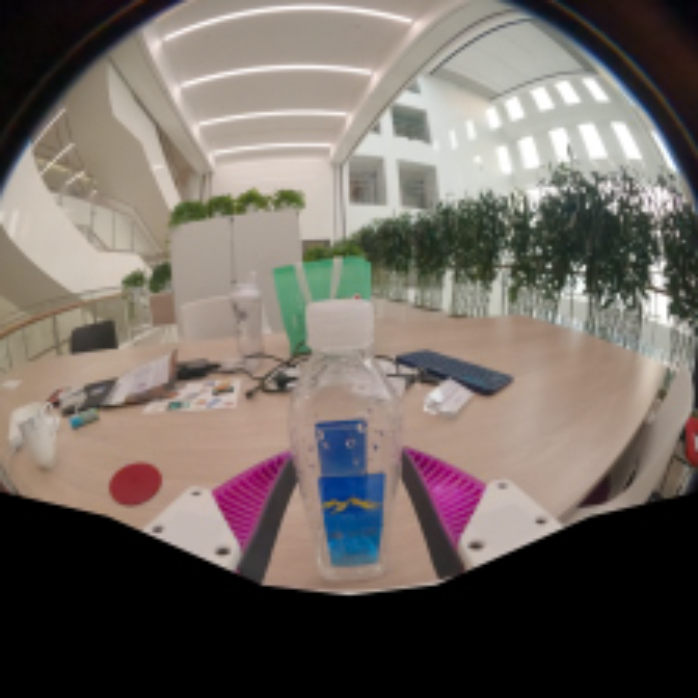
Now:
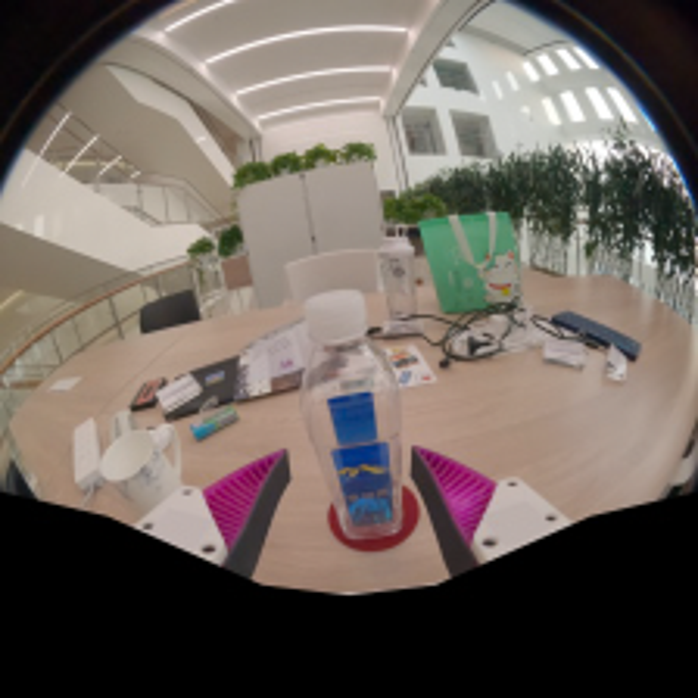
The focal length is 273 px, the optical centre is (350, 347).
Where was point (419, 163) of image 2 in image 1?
[358, 213]
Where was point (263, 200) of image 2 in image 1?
[193, 240]
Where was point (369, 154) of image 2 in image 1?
[298, 201]
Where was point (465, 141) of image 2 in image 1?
[408, 192]
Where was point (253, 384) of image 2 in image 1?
[115, 397]
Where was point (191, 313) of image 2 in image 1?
[110, 341]
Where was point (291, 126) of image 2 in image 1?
[241, 165]
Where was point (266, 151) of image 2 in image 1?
[215, 188]
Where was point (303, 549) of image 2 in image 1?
[93, 492]
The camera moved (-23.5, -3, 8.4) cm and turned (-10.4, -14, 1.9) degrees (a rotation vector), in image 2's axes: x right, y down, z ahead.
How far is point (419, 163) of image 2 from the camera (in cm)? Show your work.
Same point in image 1: (358, 213)
Lens distortion: too large to triangulate
Estimated depth ≈ 536.4 cm
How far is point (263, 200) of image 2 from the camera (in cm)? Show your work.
Same point in image 1: (193, 240)
Lens distortion: too large to triangulate
Estimated depth ≈ 260.3 cm
